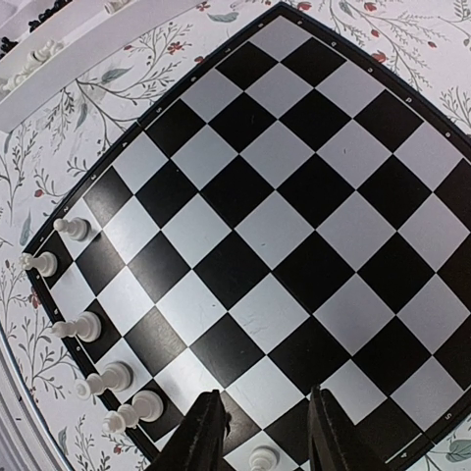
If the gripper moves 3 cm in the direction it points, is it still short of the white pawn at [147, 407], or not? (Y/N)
Y.

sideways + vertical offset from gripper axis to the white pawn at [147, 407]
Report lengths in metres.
Go 0.065 m left and 0.073 m down.

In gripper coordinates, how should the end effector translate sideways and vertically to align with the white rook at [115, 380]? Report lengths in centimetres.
Go 8.6 cm left and 6.4 cm down.

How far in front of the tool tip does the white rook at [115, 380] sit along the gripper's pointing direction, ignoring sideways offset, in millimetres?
57 mm forward.

